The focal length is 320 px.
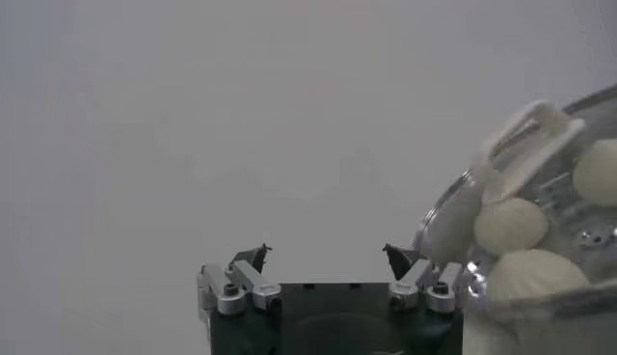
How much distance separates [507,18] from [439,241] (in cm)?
44.9

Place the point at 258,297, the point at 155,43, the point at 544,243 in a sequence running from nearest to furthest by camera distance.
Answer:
1. the point at 258,297
2. the point at 544,243
3. the point at 155,43

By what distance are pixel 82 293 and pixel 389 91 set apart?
24.07 inches

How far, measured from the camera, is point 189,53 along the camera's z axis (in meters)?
0.509

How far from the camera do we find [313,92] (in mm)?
532

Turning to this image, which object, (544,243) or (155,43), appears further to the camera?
(155,43)

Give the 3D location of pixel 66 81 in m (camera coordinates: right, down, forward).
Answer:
(-0.382, -0.152, 0.491)

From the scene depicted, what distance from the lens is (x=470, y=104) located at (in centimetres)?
55.7

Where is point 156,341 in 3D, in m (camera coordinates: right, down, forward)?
(-0.259, 0.273, 0.530)

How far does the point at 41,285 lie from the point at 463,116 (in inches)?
29.83

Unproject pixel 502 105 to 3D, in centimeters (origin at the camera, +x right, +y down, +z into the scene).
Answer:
(34.4, -13.0, 56.2)

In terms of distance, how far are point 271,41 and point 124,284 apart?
466mm

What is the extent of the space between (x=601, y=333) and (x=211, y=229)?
48.0cm

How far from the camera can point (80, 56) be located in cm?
49.1

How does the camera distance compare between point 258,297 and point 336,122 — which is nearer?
point 258,297

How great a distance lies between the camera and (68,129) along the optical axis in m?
0.496

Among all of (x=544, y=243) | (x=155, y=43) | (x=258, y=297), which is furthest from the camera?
(x=155, y=43)

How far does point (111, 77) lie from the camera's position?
1.634 feet

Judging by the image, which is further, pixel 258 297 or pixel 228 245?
pixel 228 245

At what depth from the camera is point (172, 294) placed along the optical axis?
528mm

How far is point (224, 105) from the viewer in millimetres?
519

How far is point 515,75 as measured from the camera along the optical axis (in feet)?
1.842

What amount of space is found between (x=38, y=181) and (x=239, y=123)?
32.9 centimetres
